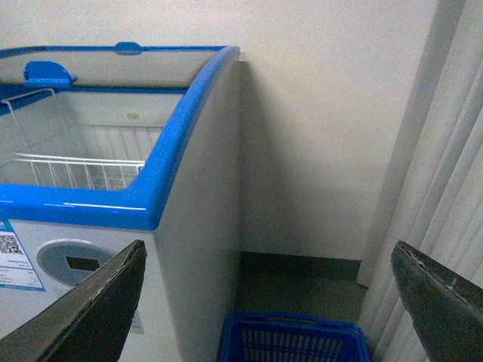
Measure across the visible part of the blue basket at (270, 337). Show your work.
True size ≈ 31.8 cm
Edge pixels: (223, 337), (363, 337)
Size in pixels = 363 - 223 = 140 px
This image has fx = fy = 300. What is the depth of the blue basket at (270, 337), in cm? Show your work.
Depth = focal length × true size / size in pixels = 300 × 31.8 / 140 = 68.1 cm
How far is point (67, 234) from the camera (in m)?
0.291
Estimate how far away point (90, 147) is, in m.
0.842
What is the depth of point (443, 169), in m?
0.512
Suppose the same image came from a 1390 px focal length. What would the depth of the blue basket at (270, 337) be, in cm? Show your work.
Depth = focal length × true size / size in pixels = 1390 × 31.8 / 140 = 315.7 cm
